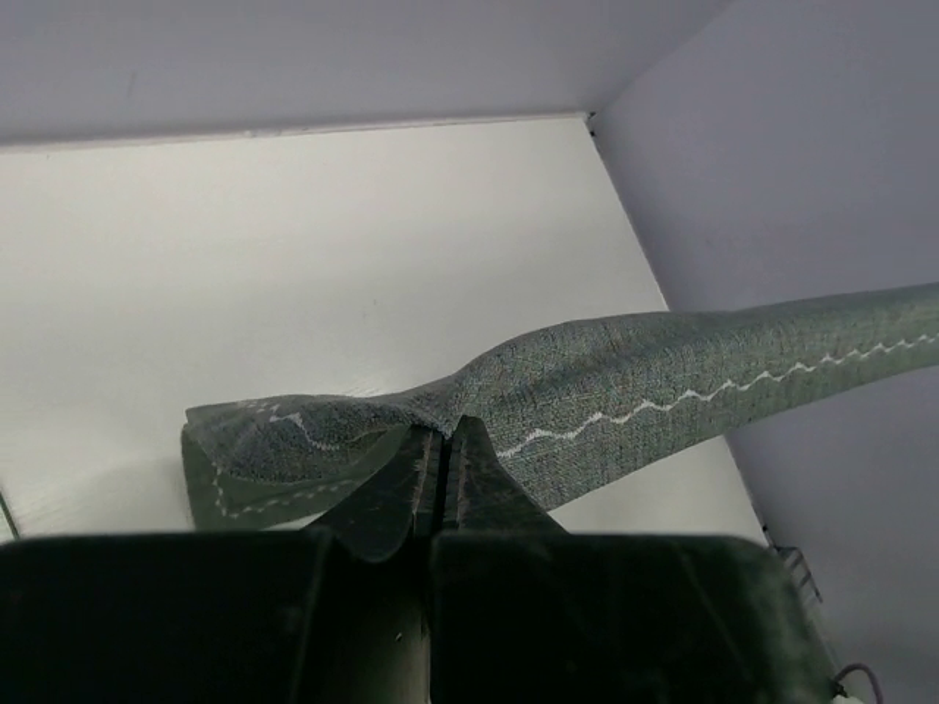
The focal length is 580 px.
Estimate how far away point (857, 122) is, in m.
0.669
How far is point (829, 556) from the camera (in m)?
0.835
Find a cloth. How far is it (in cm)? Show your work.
Pixel: (584, 402)
Edge pixels: (548, 327), (586, 491)
Apparent size = sqrt((586 - 548)**2 + (491 - 327)**2) = 168 px
True size ~ 5.6 cm
Distance = focal length * true size / apparent size = 580 * 5.6 / 168 = 19.3 cm
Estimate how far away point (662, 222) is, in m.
0.887
